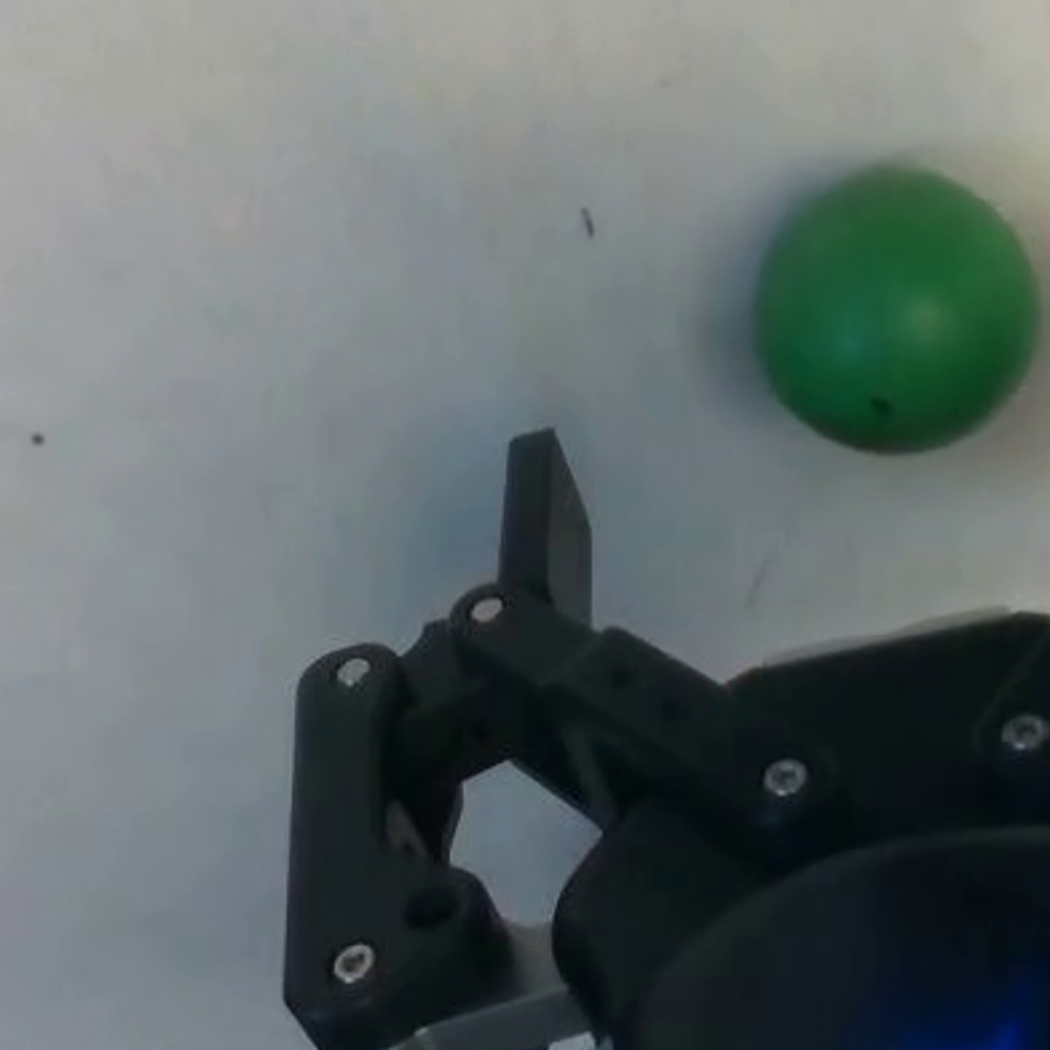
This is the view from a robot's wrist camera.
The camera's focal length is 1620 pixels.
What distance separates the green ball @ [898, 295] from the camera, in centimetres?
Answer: The green ball @ [898, 295] sits about 23.4 cm away.
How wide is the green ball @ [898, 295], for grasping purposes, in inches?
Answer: Close to 1.6 in.
